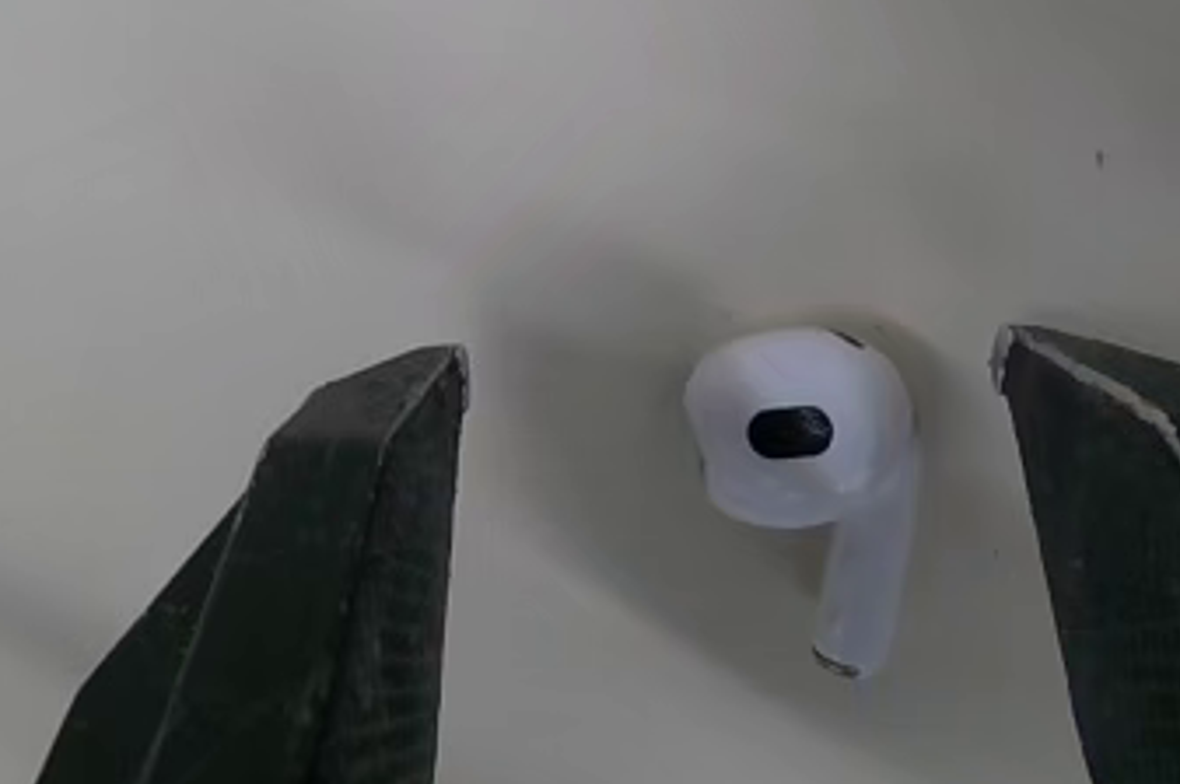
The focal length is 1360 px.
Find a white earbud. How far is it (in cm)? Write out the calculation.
Pixel: (803, 418)
Opposite edges: (749, 521), (915, 476)
Size in the image = sqrt((915 - 749)^2 + (521 - 476)^2) = 172 px
Actual size ≈ 1.5 cm
Depth = focal length * actual size / size in the image = 1360 * 1.5 / 172 = 11.9 cm
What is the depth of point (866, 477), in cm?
11.6
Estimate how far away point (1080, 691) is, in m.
0.09
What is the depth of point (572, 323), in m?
0.12
